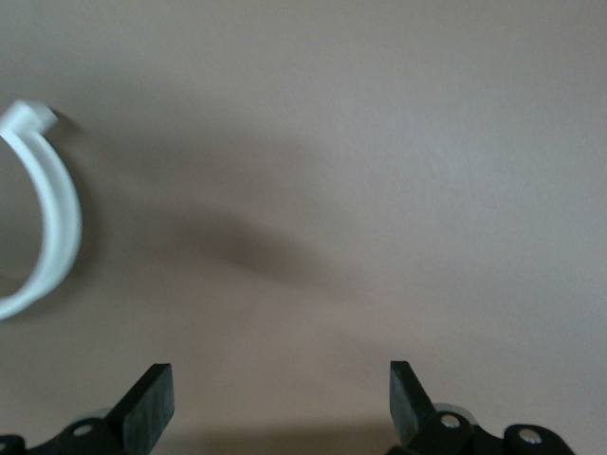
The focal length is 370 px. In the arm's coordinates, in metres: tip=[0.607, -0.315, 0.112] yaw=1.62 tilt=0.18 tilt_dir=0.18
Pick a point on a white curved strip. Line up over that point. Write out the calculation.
White curved strip: at (26, 120)
Spot straight below the gripper: (288, 272)
Error right in the picture ≈ -0.160 m
Error up in the picture ≈ 0.113 m
Picture right, in the arm's axes = (cos(yaw), sin(yaw)) = (cos(1.62), sin(1.62)) = (-0.049, 0.999)
Picture up, in the arm's axes = (-sin(yaw), cos(yaw)) = (-0.999, -0.049)
Move = error right * picture right + error up * picture up = -0.160 * (-0.049, 0.999) + 0.113 * (-0.999, -0.049) = (-0.105, -0.165) m
Goal = tip + move = (0.607, -0.315) + (-0.105, -0.165) = (0.502, -0.480) m
Length of the move = sqrt((-0.105)^2 + (-0.165)^2) = 0.196 m
Lined up already (within 0.02 m)? 0.196 >= 0.02, so no
